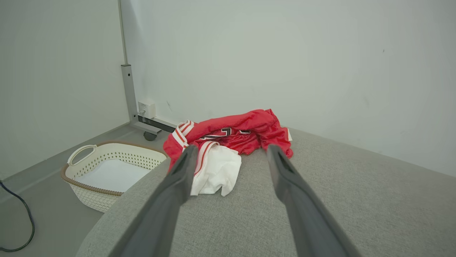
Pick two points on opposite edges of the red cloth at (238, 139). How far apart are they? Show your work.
Physical size ≈ 23.0 cm
Opposite edges: (165, 151), (288, 131)
Apparent size = sqrt((288 - 165)^2 + (151 - 131)^2) = 125 px
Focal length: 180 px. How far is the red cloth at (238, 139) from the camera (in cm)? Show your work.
Depth = focal length * physical size / apparent size = 180 * 23.0 / 125 = 33.1 cm
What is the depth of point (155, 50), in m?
0.871
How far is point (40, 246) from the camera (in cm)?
43.6
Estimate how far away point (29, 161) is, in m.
0.566
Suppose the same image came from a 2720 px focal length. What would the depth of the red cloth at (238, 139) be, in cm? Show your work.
Depth = focal length * physical size / apparent size = 2720 * 23.0 / 125 = 500.5 cm
